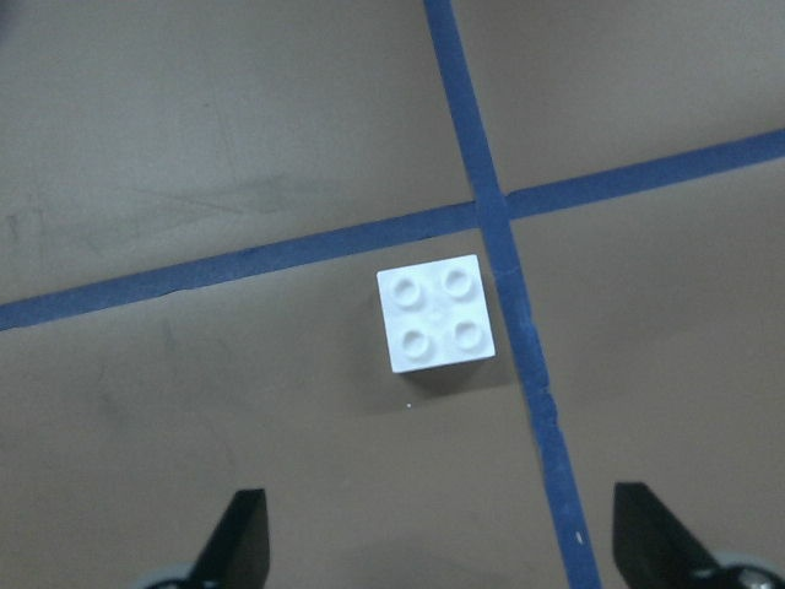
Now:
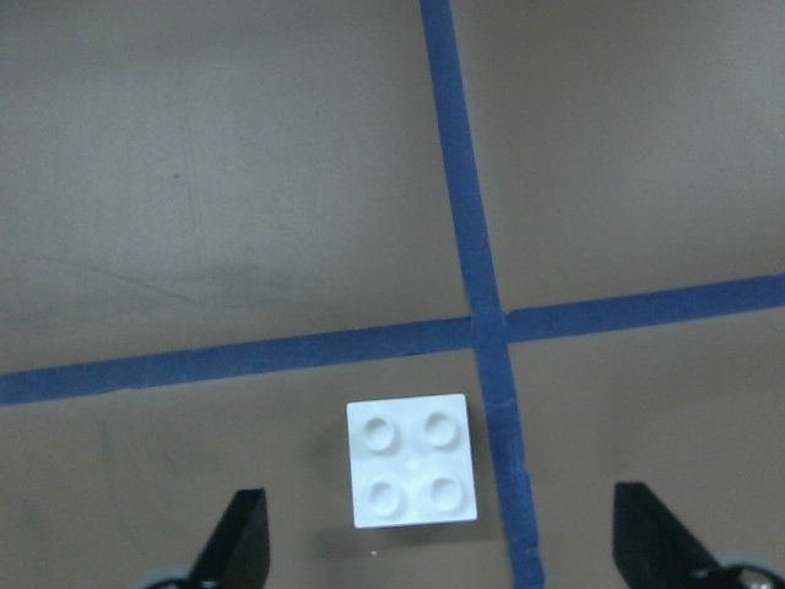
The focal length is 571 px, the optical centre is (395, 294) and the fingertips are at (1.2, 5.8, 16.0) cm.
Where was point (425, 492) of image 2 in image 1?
[449, 336]
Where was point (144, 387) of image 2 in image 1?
[196, 286]
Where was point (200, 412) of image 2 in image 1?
[247, 302]
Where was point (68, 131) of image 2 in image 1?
[106, 75]
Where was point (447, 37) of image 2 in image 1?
out of view
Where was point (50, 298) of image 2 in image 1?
[106, 220]
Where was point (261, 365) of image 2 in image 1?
[297, 258]
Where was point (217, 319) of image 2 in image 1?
[255, 224]
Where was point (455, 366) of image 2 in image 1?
[465, 242]
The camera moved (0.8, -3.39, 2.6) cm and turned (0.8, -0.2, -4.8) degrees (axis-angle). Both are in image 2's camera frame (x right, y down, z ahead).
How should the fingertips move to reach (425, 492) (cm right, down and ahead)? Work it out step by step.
Same point in image 1: (449, 336)
Lens distortion: small
Without the rotation = (449, 336) rotated by (-0.8, 0.2, 4.8) degrees = (447, 348)
Shift in y = 348 − 492 = -144 px
Pixels from centre = 348 − 294 = 54 px
Depth = (focal length × move down − pixels from centre × move ahead) ÷ shift = (571 × (-3.39) − 54 × 2.6) ÷ (-144) = (-1935.69 − 140.4) ÷ (-144) = -2076.09 ÷ (-144) = 14.4 cm
Right of the camera = (x − centre x) × depth ÷ focal length = (425 − 395) × 14.4 ÷ 571 = 0.8 cm
Down from the camera = (y − centre y) × depth ÷ focal length = (492 − 294) × 14.4 ÷ 571 = 5.0 cm
From the fingertips = (right, down, depth) − fingertips = (0.8, 5.0, 14.4) − (1.2, 5.8, 16.0) = (-0.4, -0.8, -1.6) cm
Between the fingers? yes
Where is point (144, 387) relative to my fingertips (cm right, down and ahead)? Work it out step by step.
Same point in image 1: (196, 286)
Lens distortion: small
Without the rotation = (196, 286) rotated by (-0.8, 0.2, 4.8) degrees = (199, 277)
Shift in y = 277 − 387 = -110 px
Pixels from centre = 277 − 294 = -17 px
Depth = (focal length × move down − pixels from centre × move ahead) ÷ shift = (571 × (-3.39) − (-17) × 2.6) ÷ (-110) = (-1935.69 − (-44.2)) ÷ (-110) = -1891.49 ÷ (-110) = 17.2 cm
Right of the camera = (x − centre x) × depth ÷ focal length = (144 − 395) × 17.2 ÷ 571 = -7.6 cm
Down from the camera = (y − centre y) × depth ÷ focal length = (387 − 294) × 17.2 ÷ 571 = 2.8 cm
From the fingertips = (right, down, depth) − fingertips = (-7.6, 2.8, 17.2) − (1.2, 5.8, 16.0) = (-8.8, -3.0, 1.2) cm
Between the fingers? no
